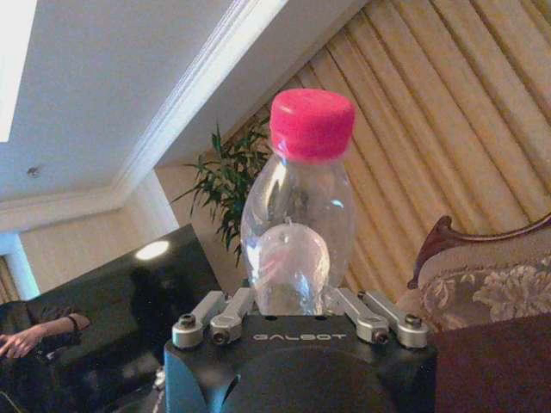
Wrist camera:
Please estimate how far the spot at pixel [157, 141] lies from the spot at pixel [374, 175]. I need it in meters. 1.76
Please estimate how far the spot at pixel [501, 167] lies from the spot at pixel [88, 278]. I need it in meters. 2.83
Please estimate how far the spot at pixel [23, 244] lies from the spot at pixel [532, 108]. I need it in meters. 3.69
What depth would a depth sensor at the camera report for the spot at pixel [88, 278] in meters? 2.44
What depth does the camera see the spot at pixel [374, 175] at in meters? 2.48
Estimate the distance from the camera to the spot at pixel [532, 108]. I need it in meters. 1.79
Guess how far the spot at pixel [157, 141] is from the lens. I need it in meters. 2.79
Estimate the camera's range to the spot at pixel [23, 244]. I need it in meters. 2.77
